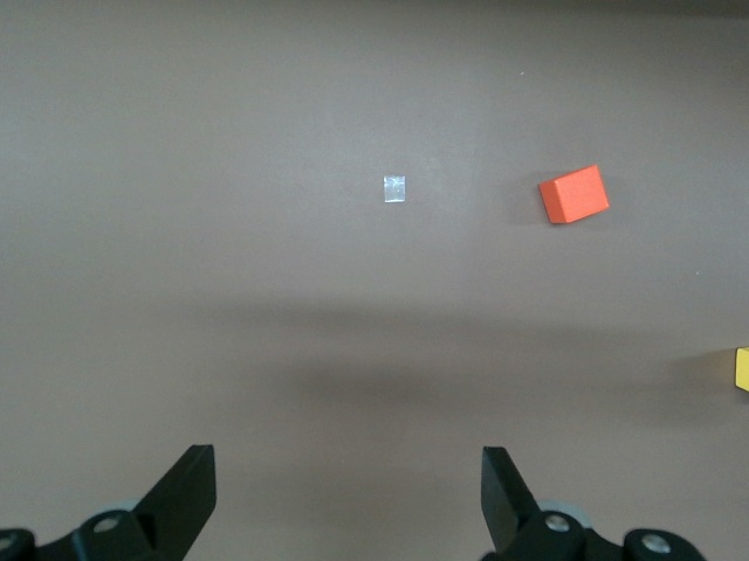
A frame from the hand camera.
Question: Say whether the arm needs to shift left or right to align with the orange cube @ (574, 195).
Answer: Right

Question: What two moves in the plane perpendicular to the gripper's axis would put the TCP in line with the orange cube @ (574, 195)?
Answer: Right: 22 centimetres, up: 13 centimetres

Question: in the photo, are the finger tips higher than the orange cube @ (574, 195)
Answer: No

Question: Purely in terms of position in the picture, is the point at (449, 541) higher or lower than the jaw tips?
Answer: Lower

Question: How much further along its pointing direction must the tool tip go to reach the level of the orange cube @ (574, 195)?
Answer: Approx. 33 centimetres

